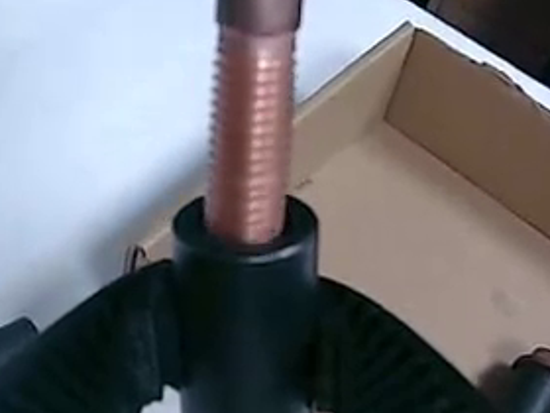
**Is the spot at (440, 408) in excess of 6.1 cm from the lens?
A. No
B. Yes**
B

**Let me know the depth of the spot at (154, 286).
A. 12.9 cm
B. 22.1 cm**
A

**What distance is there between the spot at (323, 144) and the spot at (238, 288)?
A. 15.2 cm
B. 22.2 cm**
B

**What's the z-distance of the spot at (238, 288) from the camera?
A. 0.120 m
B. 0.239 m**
A

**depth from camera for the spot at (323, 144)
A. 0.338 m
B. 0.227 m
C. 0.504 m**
A

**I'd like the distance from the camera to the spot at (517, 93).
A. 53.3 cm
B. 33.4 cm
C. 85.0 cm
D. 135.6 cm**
B

